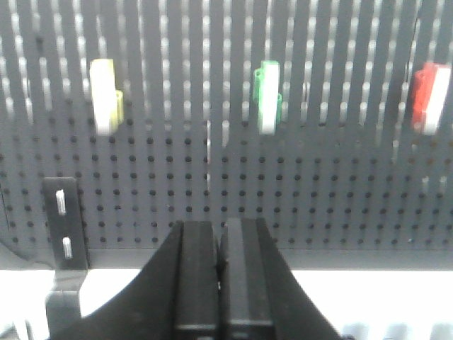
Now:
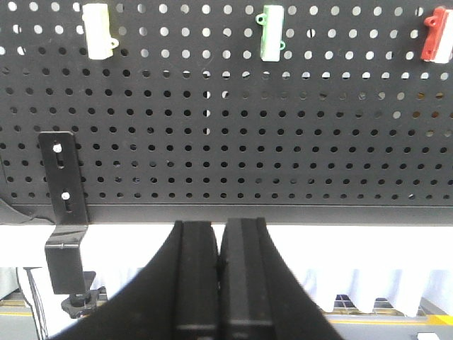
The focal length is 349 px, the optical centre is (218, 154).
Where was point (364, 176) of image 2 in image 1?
[362, 221]
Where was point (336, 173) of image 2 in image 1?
[335, 218]
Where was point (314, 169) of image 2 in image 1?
[313, 214]
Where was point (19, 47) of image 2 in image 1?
[27, 98]
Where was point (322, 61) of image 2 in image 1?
[317, 111]
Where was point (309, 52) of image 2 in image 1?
[305, 103]
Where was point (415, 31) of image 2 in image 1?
[406, 83]
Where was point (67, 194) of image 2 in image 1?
[68, 239]
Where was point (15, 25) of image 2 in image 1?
[25, 78]
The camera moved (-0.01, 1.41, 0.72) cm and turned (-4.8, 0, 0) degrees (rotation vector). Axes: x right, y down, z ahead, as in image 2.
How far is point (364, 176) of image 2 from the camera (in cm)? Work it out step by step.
In image 1: (362, 221)
Lens distortion: small
Corrected for the turn = (362, 221) rotated by (4.8, 0, 0) degrees = (360, 191)
Parallax in y = 191 - 176 = 15 px
Pixels from centre = 191 - 154 = 37 px
Depth = (focal length * move down - pixels from centre * move ahead) / parallax = (349 * 1.41 - 37 * 0.72) / 15 = (492.09 - 26.64) / 15 = 465.45 / 15 = 31.0 cm
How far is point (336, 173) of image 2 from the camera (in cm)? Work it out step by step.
In image 1: (335, 218)
Lens distortion: small
Corrected for the turn = (335, 218) rotated by (4.8, 0, 0) degrees = (334, 188)
Parallax in y = 188 - 173 = 15 px
Pixels from centre = 188 - 154 = 34 px
Depth = (focal length * move down - pixels from centre * move ahead) / parallax = (349 * 1.41 - 34 * 0.72) / 15 = (492.09 - 24.48) / 15 = 467.61 / 15 = 31.2 cm
